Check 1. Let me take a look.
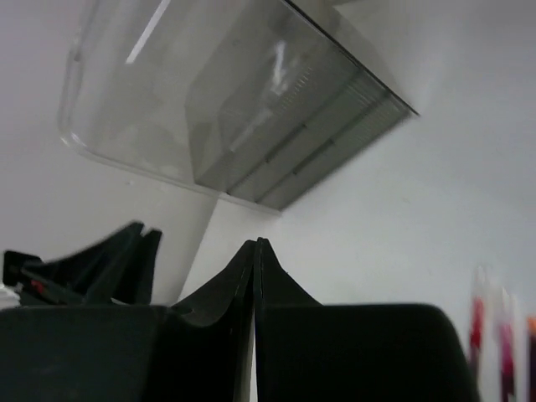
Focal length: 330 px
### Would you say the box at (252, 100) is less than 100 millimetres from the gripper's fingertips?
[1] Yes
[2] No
[2]

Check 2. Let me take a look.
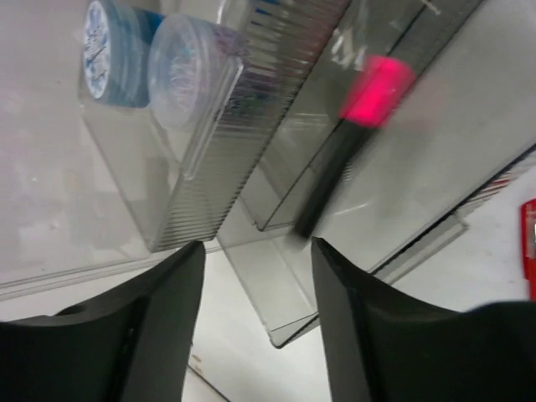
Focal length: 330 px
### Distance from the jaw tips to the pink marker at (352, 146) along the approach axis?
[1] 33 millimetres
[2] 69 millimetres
[2]

